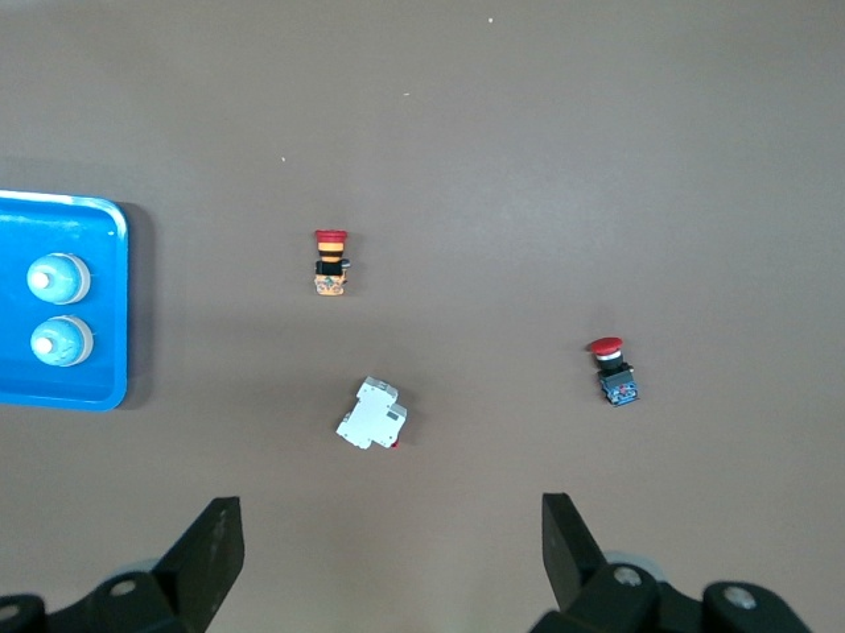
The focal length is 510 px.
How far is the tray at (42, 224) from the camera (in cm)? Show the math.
Actual size ≈ 26.2 cm
Opposite edges: (62, 407), (64, 195)
Apparent size = sqrt((64 - 62)^2 + (407 - 195)^2) = 212 px
Distance from the camera = focal length * actual size / apparent size = 510 * 26.2 / 212 = 63.0 cm
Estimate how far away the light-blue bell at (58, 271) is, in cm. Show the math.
Actual size ≈ 6.1 cm
Opposite edges: (58, 253), (58, 303)
Apparent size = 303 - 253 = 50 px
Distance from the camera = focal length * actual size / apparent size = 510 * 6.1 / 50 = 62.2 cm
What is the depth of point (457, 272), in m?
0.628
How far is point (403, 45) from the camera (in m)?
0.596
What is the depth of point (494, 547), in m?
0.673
